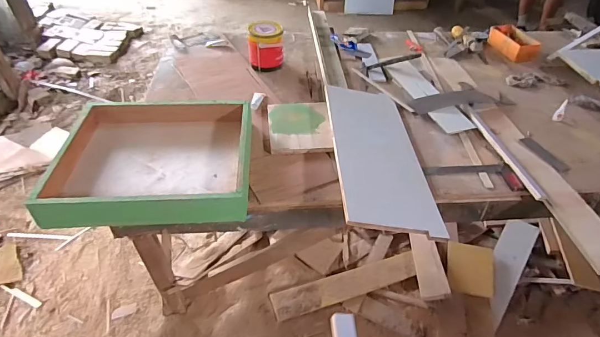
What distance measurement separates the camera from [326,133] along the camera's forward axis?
4.356ft

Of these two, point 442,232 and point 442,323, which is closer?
point 442,232

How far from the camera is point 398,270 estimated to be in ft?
5.890

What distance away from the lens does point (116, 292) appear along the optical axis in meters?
1.728

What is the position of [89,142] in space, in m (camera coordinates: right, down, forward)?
(-0.670, -0.081, 1.241)

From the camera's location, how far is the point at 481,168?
1.238 m

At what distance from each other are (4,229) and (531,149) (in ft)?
8.075

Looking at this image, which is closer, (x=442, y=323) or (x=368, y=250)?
(x=442, y=323)

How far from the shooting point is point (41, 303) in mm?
1695

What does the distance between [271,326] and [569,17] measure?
2.341 m

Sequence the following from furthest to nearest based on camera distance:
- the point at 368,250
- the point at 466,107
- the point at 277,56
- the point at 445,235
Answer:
the point at 368,250 > the point at 277,56 > the point at 466,107 > the point at 445,235

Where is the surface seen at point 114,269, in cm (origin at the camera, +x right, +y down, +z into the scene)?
(-87.2, 47.7, 181.9)

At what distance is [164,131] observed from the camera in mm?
1316

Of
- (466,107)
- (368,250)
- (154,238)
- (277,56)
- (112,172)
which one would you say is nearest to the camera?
(112,172)

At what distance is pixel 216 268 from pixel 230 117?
59.5 centimetres

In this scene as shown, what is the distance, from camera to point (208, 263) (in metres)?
1.577

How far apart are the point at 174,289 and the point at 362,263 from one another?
0.868 m

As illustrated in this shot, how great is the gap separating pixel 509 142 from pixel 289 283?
106.7cm

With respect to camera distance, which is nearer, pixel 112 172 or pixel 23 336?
pixel 112 172

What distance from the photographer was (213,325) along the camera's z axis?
159.7 cm

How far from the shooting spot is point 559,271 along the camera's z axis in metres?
1.698

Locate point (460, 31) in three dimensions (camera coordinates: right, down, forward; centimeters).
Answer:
(82.7, -70.7, 196.8)

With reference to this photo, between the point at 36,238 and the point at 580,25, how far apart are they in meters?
3.063
